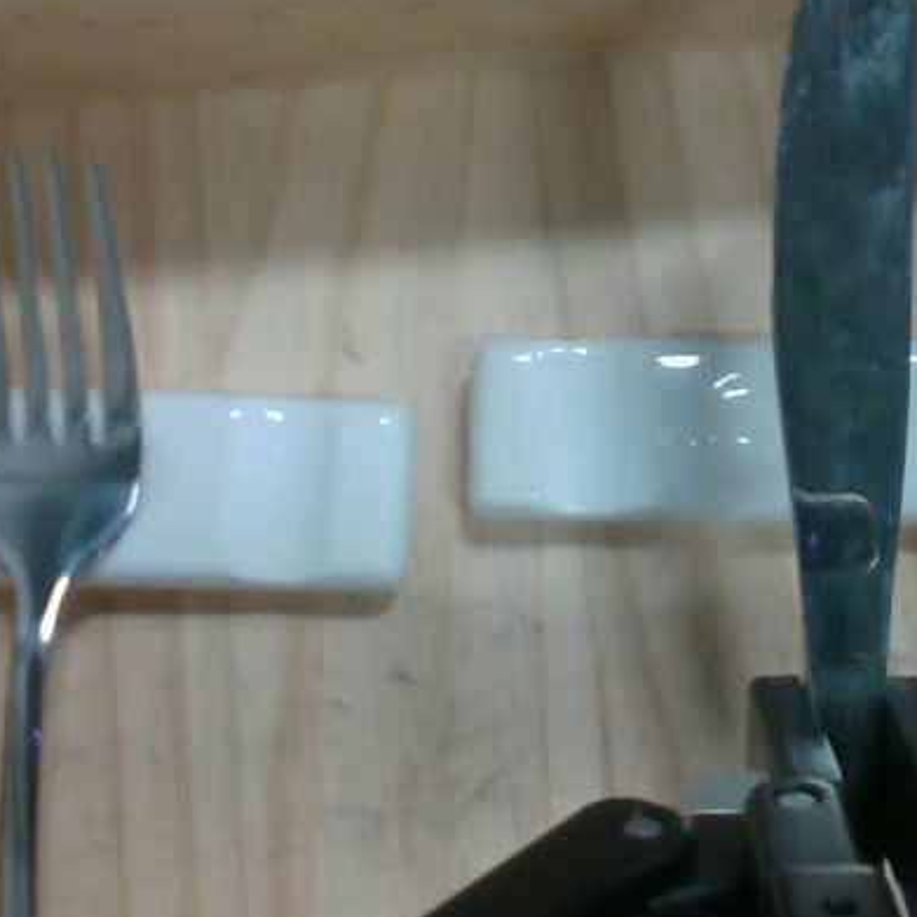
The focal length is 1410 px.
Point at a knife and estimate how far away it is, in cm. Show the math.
Location: (843, 231)
Edges: (778, 386), (905, 388)
Apparent size = √((905 - 778)² + (388 - 386)²) = 127 px
True size ≈ 1.5 cm
Depth = focal length · true size / apparent size = 1410 · 1.5 / 127 = 16.7 cm
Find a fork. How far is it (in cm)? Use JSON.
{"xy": [55, 484], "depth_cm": 24.9}
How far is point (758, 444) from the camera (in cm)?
26.2
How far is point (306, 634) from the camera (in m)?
0.256
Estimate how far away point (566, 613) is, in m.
0.259
